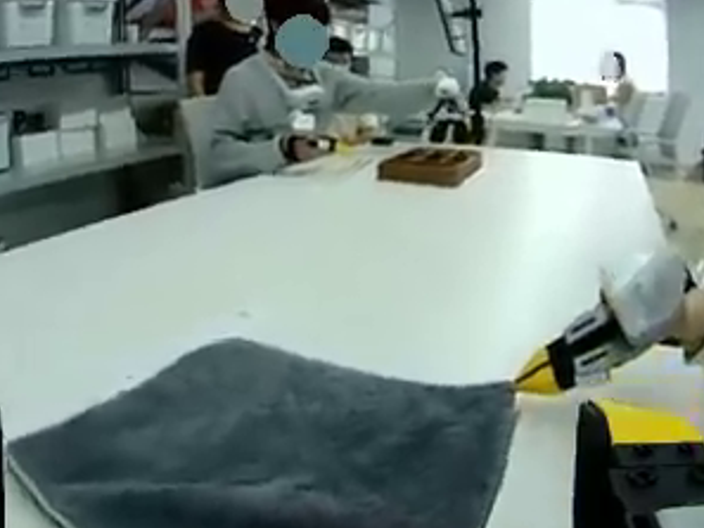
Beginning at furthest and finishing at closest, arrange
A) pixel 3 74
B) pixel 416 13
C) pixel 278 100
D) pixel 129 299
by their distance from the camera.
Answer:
pixel 416 13, pixel 3 74, pixel 278 100, pixel 129 299

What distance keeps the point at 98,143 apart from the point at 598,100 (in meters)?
3.784

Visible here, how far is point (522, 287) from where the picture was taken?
76.6 centimetres

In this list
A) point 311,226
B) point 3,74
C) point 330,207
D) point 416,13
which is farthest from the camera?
point 416,13

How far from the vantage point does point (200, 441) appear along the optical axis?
424mm

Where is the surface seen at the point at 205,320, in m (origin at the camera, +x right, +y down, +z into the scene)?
(-0.198, 0.081, 0.663)

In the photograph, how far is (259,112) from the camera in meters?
1.601

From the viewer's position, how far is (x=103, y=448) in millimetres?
386

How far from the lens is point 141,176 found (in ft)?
10.058

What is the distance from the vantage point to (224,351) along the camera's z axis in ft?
1.862

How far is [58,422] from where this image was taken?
1.410ft

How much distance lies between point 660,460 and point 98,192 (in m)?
3.197

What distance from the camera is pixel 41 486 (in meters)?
0.329

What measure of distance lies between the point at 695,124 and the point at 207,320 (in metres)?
6.400

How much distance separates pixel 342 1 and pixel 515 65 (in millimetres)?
2769

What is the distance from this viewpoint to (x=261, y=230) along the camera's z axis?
1035 millimetres

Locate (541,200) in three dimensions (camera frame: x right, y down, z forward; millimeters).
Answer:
(506, -154, 1257)

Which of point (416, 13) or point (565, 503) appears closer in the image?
point (565, 503)

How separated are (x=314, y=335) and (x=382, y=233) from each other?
0.433 metres

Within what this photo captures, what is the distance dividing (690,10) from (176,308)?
21.732ft

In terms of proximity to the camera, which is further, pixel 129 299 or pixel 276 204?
pixel 276 204

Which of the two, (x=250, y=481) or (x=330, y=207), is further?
(x=330, y=207)

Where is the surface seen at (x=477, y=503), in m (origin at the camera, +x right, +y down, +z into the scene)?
(0.104, 0.192, 0.359)
